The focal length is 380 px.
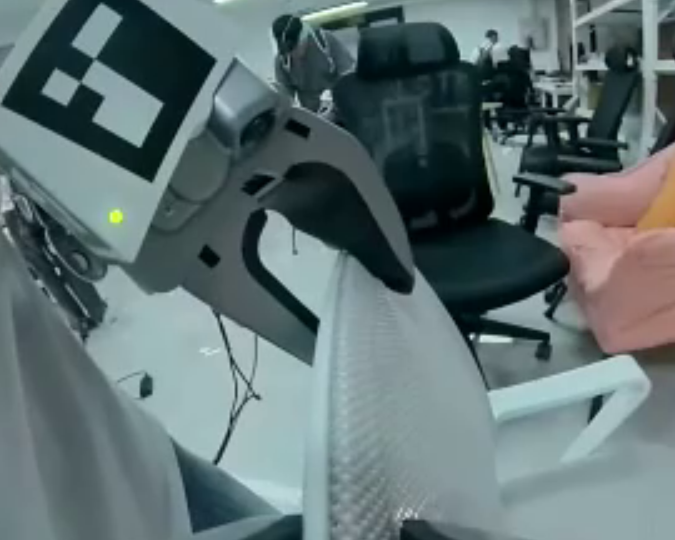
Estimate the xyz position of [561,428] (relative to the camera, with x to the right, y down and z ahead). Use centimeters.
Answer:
(67.8, 46.2, 96.0)

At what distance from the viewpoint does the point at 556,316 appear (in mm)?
1437

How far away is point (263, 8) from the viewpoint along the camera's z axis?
4.868 m

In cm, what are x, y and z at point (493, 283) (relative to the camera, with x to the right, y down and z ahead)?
(41.1, 2.9, 95.2)

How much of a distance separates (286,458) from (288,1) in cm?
576.9

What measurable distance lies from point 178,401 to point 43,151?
1.574m

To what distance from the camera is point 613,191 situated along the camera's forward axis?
108.6cm

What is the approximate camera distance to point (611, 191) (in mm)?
1089

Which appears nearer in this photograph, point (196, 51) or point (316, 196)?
point (196, 51)

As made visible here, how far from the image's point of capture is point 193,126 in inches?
5.08

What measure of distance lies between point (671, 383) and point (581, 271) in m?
0.578

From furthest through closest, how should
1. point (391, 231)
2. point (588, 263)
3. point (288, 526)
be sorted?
point (588, 263) > point (391, 231) > point (288, 526)

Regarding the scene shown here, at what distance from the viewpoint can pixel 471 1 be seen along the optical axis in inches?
185.52

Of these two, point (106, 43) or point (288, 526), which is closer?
point (288, 526)

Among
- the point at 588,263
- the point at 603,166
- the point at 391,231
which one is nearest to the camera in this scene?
the point at 391,231

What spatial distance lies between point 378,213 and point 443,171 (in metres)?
1.176

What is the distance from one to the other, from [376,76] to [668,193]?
1002 millimetres

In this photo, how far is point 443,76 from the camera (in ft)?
3.942

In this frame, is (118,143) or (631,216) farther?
(631,216)

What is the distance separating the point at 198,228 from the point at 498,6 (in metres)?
6.304

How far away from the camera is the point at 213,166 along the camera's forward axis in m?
0.150

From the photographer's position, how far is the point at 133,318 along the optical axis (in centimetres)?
223.9

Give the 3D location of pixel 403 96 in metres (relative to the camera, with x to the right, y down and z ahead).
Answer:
(0.210, -0.576, 1.209)
